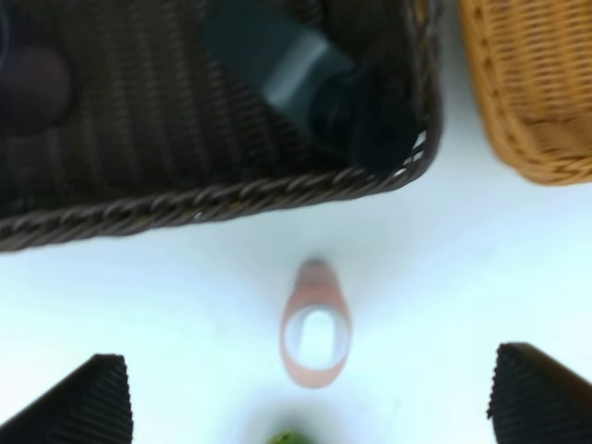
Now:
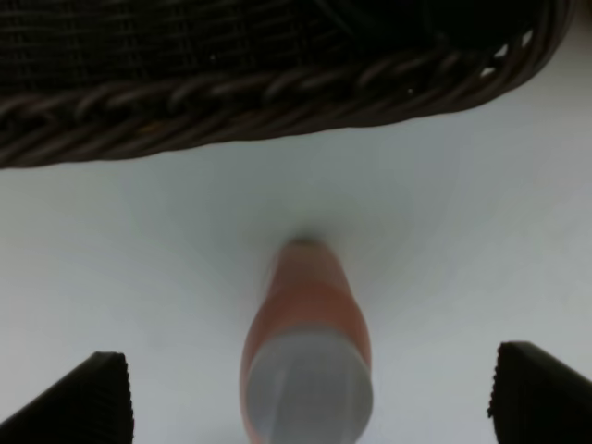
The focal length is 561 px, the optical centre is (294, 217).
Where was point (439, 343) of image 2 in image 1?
[415, 348]
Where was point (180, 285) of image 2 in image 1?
[244, 306]
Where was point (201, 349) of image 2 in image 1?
[257, 349]
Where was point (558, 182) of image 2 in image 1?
[494, 241]
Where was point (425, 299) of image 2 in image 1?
[405, 318]
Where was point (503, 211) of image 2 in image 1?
[457, 259]
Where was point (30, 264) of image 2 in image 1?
[149, 291]
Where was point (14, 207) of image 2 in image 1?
[140, 255]
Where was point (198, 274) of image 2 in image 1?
[256, 299]
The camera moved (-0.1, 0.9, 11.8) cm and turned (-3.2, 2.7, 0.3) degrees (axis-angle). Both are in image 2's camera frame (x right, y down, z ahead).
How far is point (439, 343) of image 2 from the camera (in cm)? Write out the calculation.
Same point in image 1: (415, 348)
Lens distortion: small
Corrected for the turn = (415, 348) rotated by (3.2, -2.7, -0.3) degrees = (387, 314)
Shift in x = 387 - 439 = -52 px
Pixels from centre = 387 - 294 = 93 px
Depth = (focal length * move right - pixels from centre * move ahead) / shift = (561 * (-0.1) - 93 * 11.8) / (-52) = (-56.1 - 1097.4) / (-52) = -1153.5 / (-52) = 22.2 cm
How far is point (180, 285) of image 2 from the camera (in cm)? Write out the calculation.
Same point in image 1: (244, 306)
Lens distortion: small
Corrected for the turn = (244, 306) rotated by (3.2, -2.7, -0.3) degrees = (218, 275)
Shift in x = 218 - 180 = 38 px
Pixels from centre = 218 - 294 = -76 px
Depth = (focal length * move right - pixels from centre * move ahead) / shift = (561 * (-0.1) - (-76) * 11.8) / 38 = (-56.1 - (-896.8)) / 38 = 840.7 / 38 = 22.1 cm
